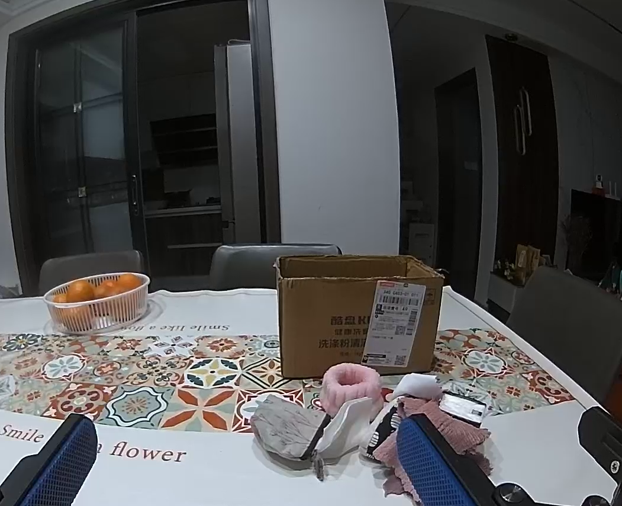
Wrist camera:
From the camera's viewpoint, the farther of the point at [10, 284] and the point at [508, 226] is the point at [508, 226].
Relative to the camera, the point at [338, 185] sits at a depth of 1.7 m.
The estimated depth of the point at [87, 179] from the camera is 1.7 m.
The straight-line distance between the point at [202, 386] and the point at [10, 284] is 2.0 m.
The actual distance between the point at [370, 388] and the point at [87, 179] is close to 1.9 m.
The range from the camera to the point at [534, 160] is 2.5 m.
